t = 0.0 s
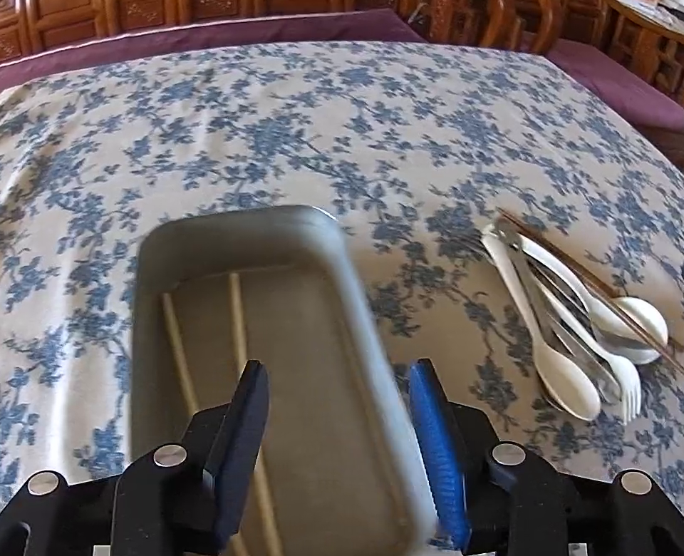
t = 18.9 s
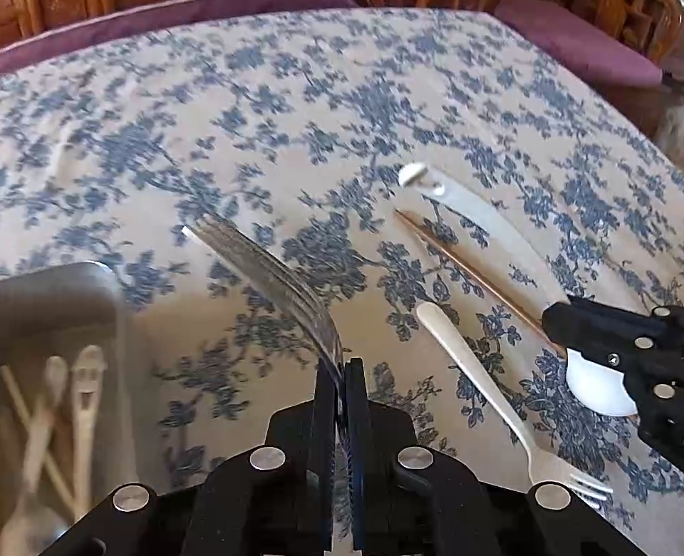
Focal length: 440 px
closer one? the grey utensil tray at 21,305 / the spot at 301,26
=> The grey utensil tray at 21,305
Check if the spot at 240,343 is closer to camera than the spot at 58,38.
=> Yep
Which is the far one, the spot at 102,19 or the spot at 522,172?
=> The spot at 102,19
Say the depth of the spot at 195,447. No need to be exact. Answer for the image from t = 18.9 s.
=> 19 centimetres
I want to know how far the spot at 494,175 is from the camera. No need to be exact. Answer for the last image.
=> 34 centimetres
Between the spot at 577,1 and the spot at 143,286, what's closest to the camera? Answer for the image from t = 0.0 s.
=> The spot at 143,286
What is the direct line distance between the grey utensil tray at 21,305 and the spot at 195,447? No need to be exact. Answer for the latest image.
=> 12 centimetres
